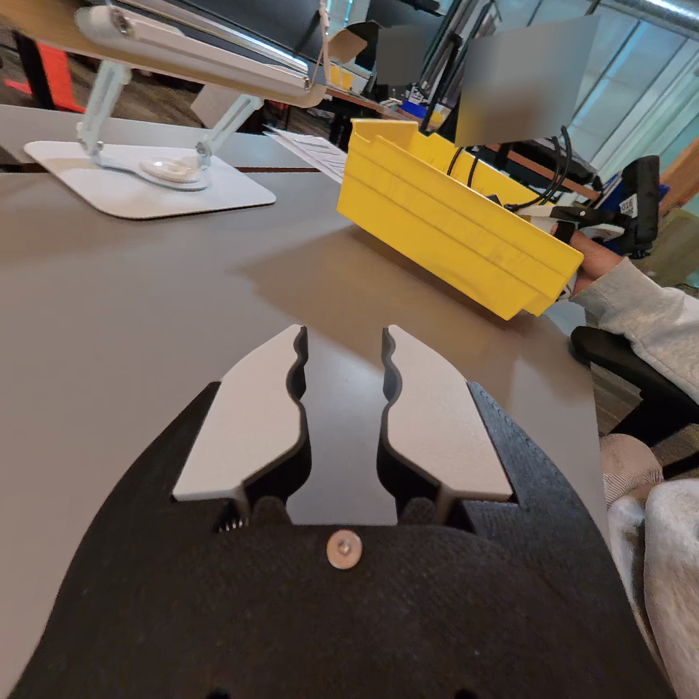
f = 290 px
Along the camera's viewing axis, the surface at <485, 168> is 17.6 inches out.
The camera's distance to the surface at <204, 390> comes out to 3.5 inches.
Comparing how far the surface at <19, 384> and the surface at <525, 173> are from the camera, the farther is the surface at <525, 173>.
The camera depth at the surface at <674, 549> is 8.7 inches.
